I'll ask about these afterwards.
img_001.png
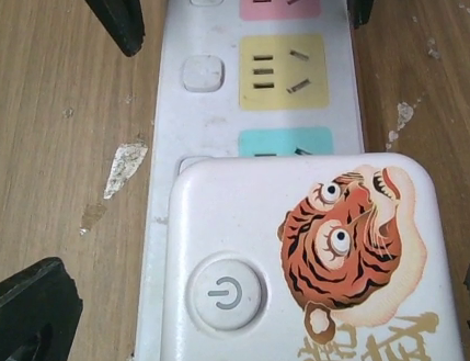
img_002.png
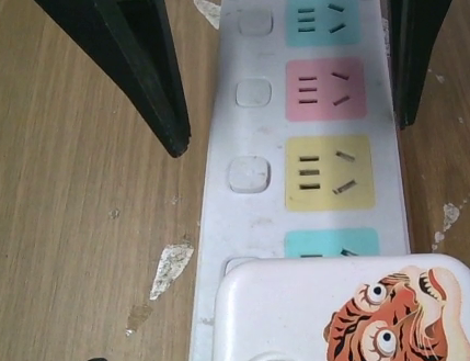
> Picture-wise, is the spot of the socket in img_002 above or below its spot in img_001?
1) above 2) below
2
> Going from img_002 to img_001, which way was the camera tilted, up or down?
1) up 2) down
2
